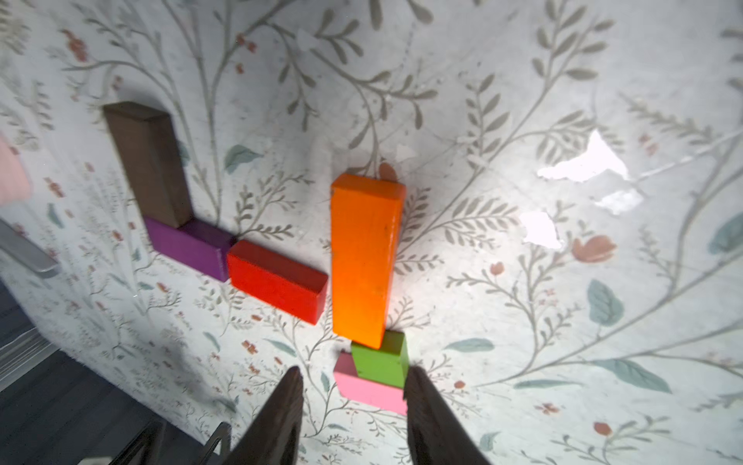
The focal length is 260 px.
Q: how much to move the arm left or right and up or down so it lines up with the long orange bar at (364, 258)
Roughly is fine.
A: right: 0 cm; up: 2 cm
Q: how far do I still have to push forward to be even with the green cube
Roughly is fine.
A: 4 cm
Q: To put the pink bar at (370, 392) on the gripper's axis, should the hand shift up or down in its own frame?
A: down
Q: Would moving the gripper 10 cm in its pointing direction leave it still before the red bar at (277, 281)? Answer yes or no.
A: no
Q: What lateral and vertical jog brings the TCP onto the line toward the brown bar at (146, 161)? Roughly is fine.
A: left: 12 cm; up: 6 cm
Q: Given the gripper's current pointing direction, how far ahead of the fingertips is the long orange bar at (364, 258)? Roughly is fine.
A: 4 cm
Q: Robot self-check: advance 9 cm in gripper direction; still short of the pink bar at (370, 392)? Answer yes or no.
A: no
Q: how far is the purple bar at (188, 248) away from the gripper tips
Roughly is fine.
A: 14 cm
